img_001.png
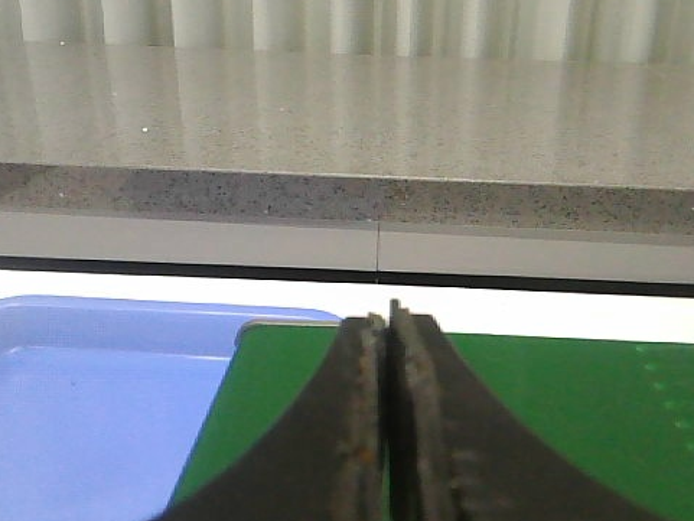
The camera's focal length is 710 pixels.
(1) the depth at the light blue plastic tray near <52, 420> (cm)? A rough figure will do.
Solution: 43 centimeters
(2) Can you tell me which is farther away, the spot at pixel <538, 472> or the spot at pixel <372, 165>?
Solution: The spot at pixel <372, 165>
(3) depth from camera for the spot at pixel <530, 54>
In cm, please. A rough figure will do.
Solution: 104 centimeters
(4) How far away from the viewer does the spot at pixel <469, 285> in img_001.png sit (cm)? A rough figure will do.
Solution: 60 centimeters
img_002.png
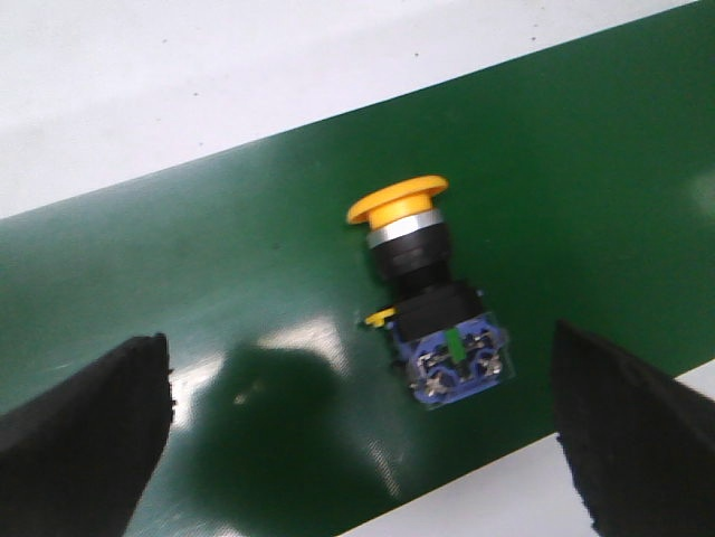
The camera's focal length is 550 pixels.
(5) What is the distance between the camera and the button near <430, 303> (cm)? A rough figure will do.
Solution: 19 centimeters
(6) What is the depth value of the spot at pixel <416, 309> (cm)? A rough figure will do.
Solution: 19 centimeters
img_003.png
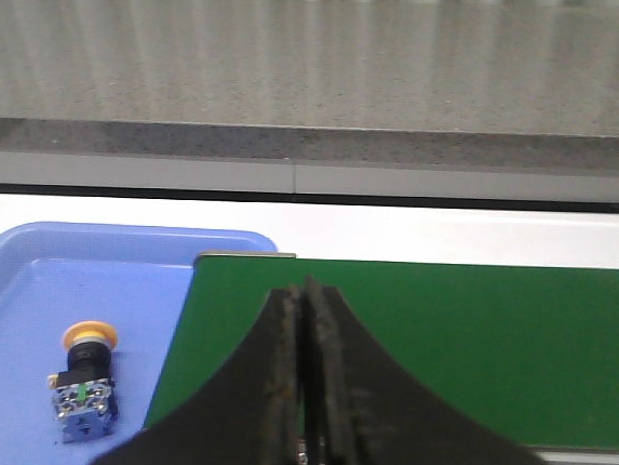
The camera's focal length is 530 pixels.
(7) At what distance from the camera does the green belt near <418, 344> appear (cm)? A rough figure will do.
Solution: 34 centimeters
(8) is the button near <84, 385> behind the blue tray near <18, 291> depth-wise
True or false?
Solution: False
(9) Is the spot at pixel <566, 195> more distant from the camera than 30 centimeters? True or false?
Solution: True
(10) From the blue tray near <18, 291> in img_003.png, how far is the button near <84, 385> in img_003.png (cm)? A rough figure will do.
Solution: 17 centimeters
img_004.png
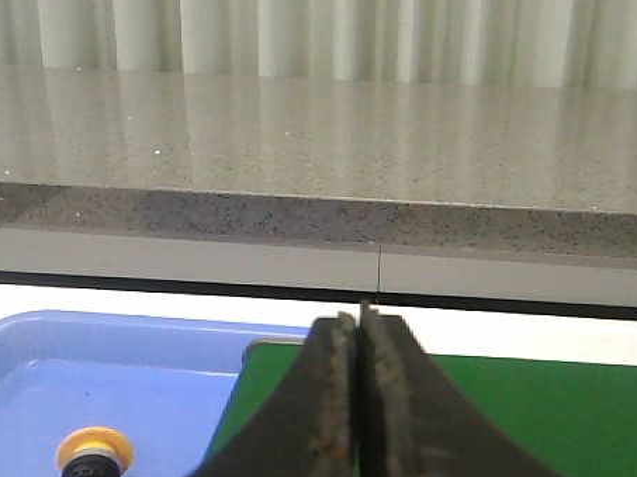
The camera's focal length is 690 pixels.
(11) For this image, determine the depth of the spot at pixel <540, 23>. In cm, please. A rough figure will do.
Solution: 101 centimeters
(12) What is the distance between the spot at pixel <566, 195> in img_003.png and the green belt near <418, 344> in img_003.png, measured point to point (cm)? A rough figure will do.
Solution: 36 centimeters
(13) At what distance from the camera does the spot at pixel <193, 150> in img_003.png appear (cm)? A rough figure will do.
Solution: 57 centimeters
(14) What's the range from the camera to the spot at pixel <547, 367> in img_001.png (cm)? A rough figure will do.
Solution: 36 centimeters
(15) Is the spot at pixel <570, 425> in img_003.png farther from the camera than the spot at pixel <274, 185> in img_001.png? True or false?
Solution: False
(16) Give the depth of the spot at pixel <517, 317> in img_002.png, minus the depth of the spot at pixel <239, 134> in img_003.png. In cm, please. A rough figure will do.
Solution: -33 centimeters
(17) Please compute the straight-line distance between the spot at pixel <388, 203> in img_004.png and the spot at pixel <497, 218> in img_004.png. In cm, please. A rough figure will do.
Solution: 9 centimeters
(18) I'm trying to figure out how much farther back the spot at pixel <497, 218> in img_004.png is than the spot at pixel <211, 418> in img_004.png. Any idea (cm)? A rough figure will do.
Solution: 11 centimeters
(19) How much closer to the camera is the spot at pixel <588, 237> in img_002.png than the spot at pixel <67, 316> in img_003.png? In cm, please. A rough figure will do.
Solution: 21 centimeters
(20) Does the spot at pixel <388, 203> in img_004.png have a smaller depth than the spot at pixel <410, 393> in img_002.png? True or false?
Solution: False
